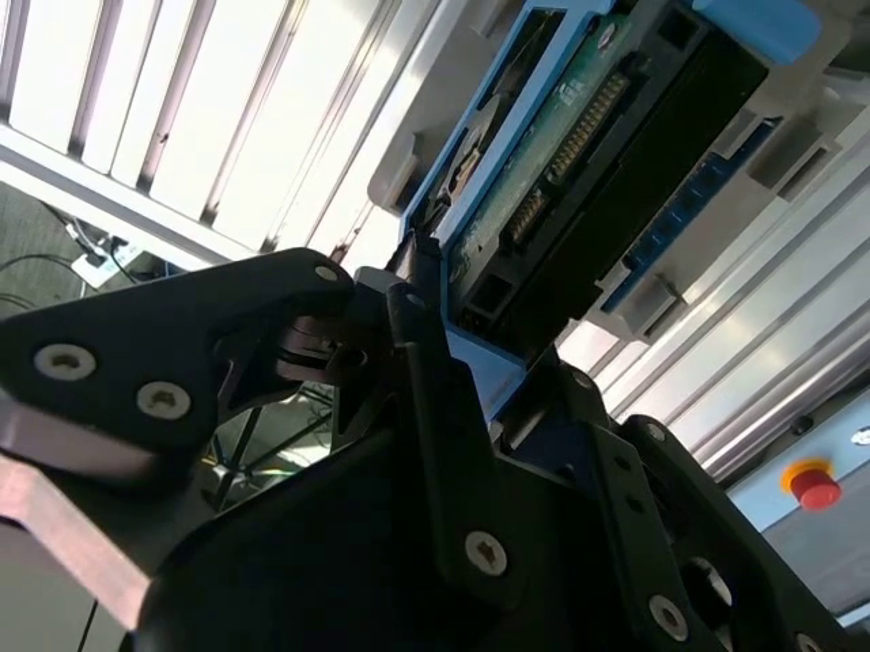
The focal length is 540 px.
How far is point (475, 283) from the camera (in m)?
0.125
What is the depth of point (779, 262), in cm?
34.4
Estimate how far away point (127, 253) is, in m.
1.231
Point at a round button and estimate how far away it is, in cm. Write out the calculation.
Position in the image: (817, 489)
Edge pixels: (801, 504), (829, 475)
Apparent size = sqrt((829 - 801)^2 + (504 - 475)^2) = 40 px
Real size: about 2.9 cm
Depth = focal length * real size / apparent size = 540 * 2.9 / 40 = 39.1 cm
